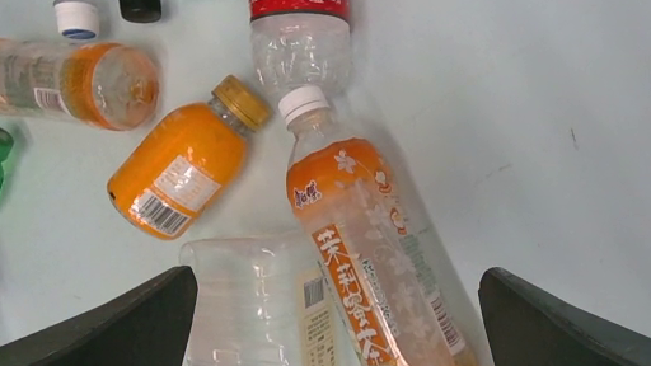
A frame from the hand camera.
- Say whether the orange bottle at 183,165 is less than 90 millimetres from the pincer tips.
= No
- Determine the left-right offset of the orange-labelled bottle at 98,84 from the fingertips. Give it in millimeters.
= 169 to the left
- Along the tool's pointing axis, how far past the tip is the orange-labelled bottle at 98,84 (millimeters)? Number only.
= 212
